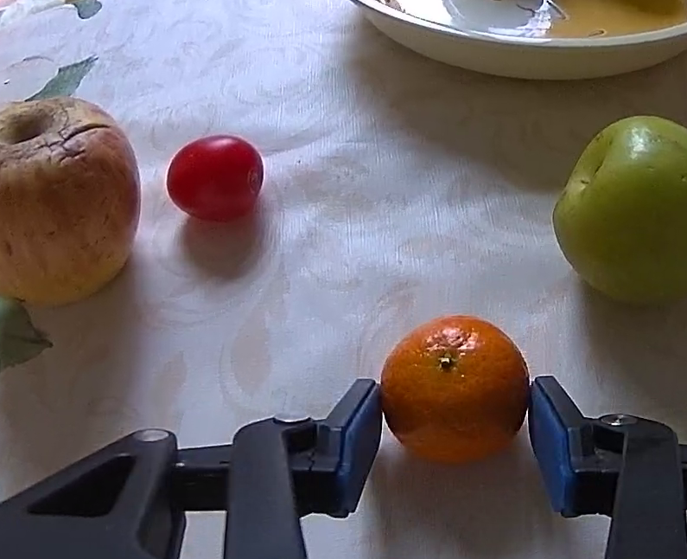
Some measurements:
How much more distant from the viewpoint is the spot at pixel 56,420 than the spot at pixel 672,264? 37 mm
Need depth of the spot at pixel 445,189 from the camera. 208 mm
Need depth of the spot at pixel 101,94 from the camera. 275 mm
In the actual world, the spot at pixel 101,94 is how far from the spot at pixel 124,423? 163 mm
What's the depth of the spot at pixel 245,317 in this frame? 194 mm
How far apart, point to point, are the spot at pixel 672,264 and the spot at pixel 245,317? 122 mm
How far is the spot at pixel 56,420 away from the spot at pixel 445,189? 146 mm
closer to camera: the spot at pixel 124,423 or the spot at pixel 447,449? The spot at pixel 447,449
